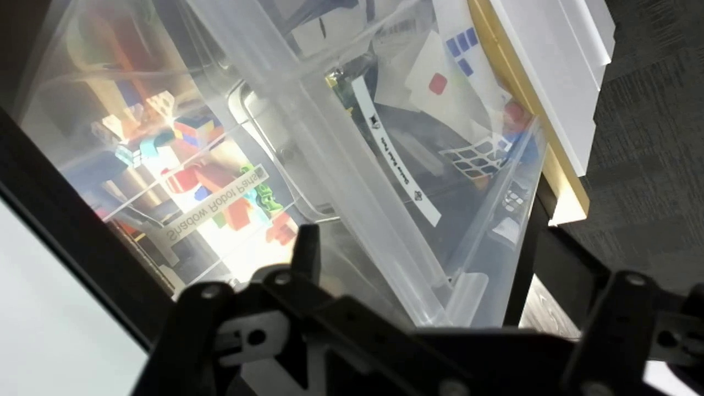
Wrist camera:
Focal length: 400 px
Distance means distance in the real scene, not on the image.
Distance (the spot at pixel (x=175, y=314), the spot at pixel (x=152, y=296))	7 centimeters
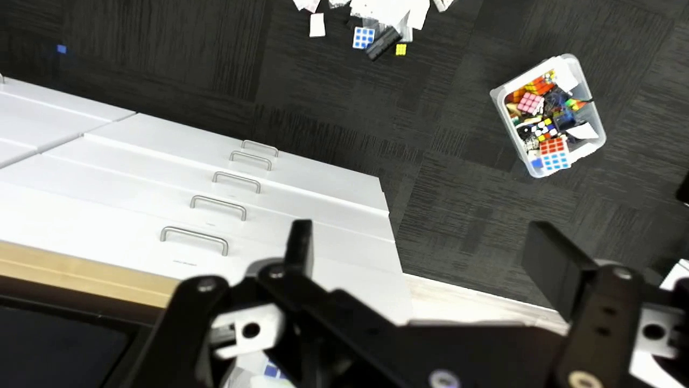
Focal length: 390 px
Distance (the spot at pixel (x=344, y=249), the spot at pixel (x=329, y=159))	67 centimeters
